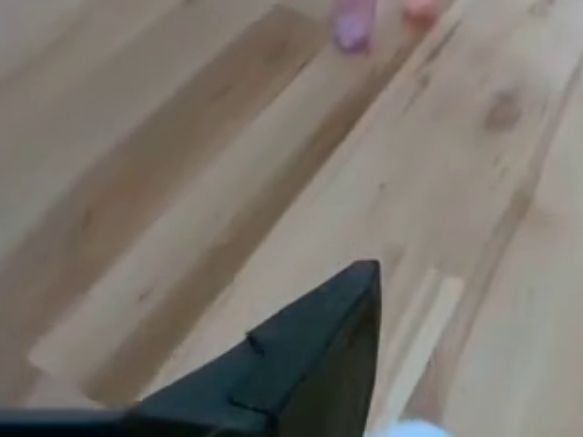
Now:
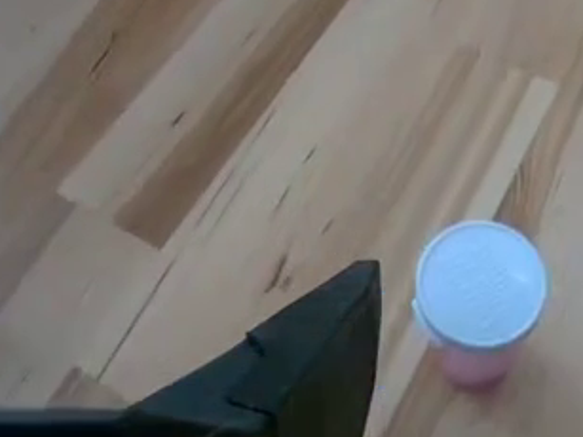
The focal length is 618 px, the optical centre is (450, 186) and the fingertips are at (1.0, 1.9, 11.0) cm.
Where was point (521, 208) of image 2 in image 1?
[432, 392]
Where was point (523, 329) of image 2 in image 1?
out of view
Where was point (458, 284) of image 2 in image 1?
out of view
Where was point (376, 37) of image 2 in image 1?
[321, 232]
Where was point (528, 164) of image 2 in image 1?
[440, 353]
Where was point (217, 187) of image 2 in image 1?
[174, 364]
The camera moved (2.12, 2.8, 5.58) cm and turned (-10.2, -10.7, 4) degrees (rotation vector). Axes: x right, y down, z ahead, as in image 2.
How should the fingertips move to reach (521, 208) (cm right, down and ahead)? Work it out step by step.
Match in image 1: (432, 392)
Lens distortion: small
With the camera's turn undone = (432, 392) rotated by (10.2, 10.7, -4) degrees = (557, 274)
Disparity in y = 274 - 208 = 66 px
Pixels from centre = 274 - 186 = 88 px
Depth = (focal length · move down - pixels from centre · move ahead) / disparity = (618 · 2.8 - 88 · 5.58) / 66 = (1730.4 - 491.04) / 66 = 1239.36 / 66 = 18.8 cm
Right of the camera = (x - centre x) · depth / focal length = (521 - 450) · 18.8 / 618 = 2.2 cm
Down from the camera = (y - centre y) · depth / focal length = (208 - 186) · 18.8 / 618 = 0.7 cm
Offset = (right, down, depth) - fingertips = (2.2, 0.7, 18.8) - (1.0, 1.9, 11.0) = (1.2, -1.2, 7.8) cm
Is that point where the fingertips would close? no
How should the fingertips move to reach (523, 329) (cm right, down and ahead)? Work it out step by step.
Match in image 1: out of view, so can't triangulate
Depth ≈ 11.8 cm
Right of the camera = (x - centre x) · depth / focal length = (523 - 450) · 11.8 / 618 = 1.4 cm
Down from the camera = (y - centre y) · depth / focal length = (329 - 186) · 11.8 / 618 = 2.7 cm
Offset = (right, down, depth) - fingertips = (1.4, 2.7, 11.8) - (1.0, 1.9, 11.0) = (0.4, 0.8, 0.8) cm
Is that point where the fingertips would close? maybe
